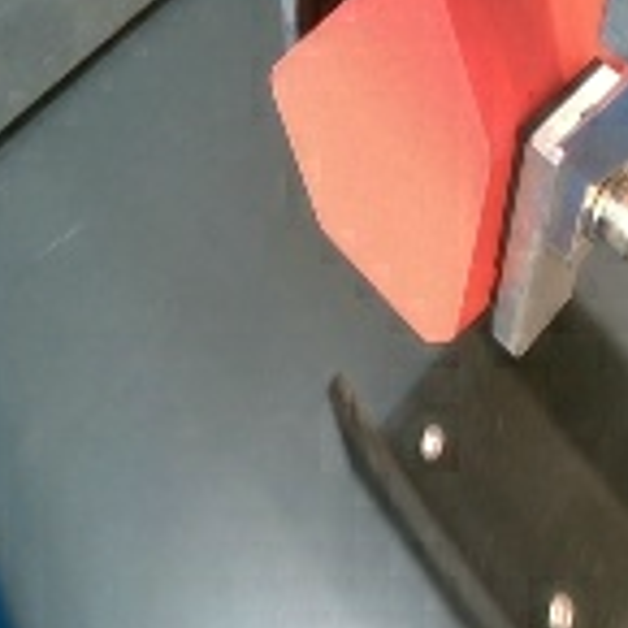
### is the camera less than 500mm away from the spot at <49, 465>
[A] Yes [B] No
A

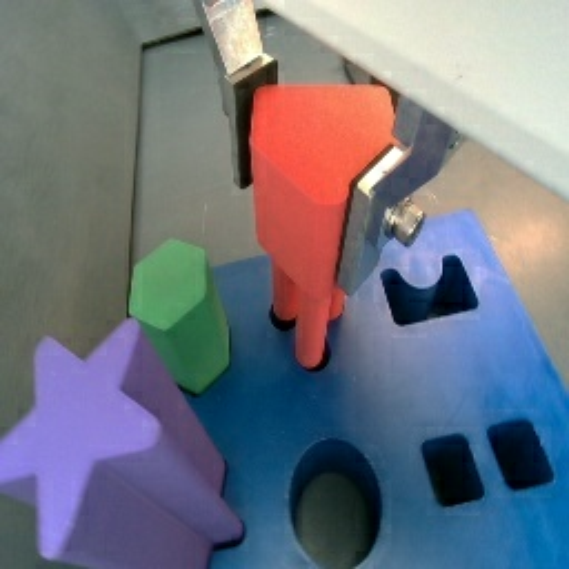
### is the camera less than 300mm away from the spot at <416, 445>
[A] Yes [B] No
A

